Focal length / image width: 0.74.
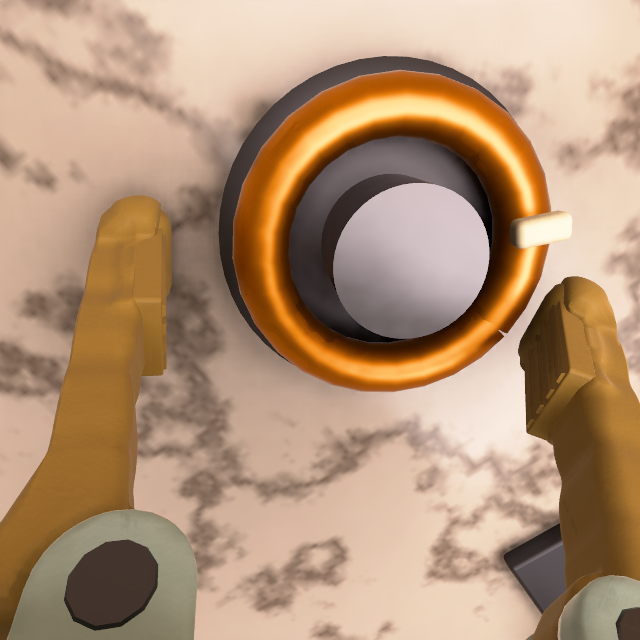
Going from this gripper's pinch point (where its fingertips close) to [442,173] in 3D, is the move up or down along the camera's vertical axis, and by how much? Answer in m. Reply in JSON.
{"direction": "up", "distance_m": 0.027}

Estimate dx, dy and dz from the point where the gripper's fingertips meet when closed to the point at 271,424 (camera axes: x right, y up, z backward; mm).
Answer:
(-26, -46, -24)

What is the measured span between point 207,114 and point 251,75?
0.015 m

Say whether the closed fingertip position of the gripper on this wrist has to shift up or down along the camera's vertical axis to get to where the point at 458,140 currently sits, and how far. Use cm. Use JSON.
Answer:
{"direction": "up", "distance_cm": 3.0}

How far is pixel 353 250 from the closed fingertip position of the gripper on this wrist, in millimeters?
30

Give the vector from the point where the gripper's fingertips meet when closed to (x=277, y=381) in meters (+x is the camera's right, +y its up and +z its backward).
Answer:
(-0.024, -0.031, -0.019)

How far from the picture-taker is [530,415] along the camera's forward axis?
0.113 meters

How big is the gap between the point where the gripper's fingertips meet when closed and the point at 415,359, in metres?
0.027

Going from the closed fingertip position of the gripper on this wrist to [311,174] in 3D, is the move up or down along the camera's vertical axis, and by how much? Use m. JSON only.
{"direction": "up", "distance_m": 0.022}

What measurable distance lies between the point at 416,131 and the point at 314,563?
158mm

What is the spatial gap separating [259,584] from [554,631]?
5.73 inches

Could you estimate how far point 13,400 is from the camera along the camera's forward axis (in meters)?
0.146

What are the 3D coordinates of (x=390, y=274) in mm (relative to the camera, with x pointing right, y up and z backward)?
(16, 10, -109)

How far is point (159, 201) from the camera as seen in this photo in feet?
0.425

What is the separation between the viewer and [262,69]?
0.396ft

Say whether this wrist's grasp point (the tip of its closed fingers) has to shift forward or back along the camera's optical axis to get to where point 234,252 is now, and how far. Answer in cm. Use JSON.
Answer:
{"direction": "back", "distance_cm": 1.9}

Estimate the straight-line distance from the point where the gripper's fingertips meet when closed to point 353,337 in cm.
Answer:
1.7

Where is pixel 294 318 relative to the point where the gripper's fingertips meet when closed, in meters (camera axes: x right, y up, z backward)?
(-0.017, -0.011, 0.014)

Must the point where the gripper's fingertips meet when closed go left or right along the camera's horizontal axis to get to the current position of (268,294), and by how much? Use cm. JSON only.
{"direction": "left", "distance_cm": 2.3}

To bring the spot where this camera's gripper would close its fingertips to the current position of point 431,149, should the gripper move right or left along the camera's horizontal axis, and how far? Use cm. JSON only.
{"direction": "right", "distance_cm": 1.8}
